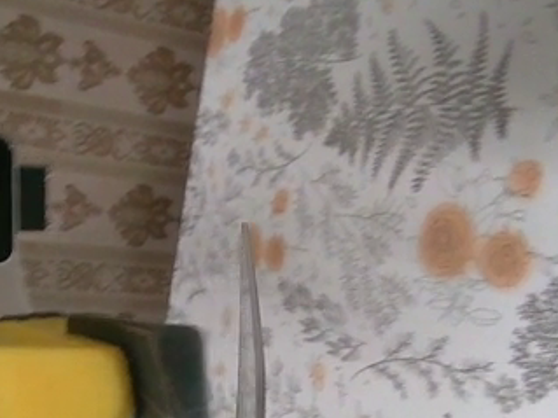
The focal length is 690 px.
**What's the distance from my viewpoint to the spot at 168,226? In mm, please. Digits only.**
746

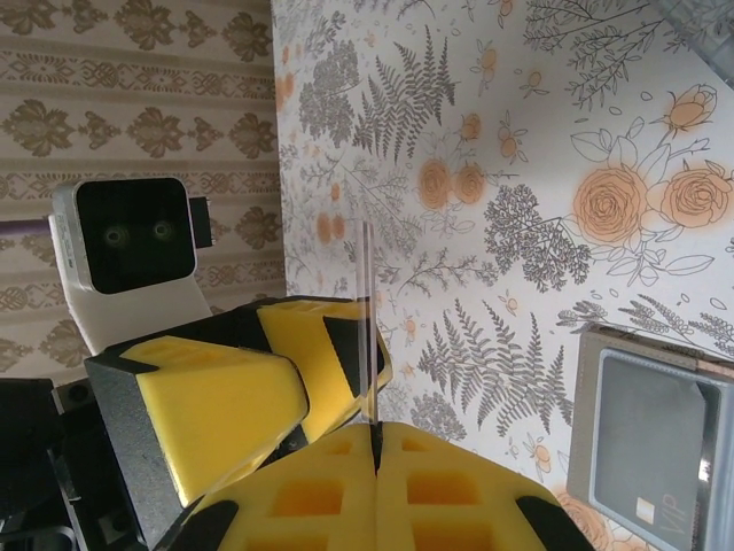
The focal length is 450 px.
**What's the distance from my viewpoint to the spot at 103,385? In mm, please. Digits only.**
126

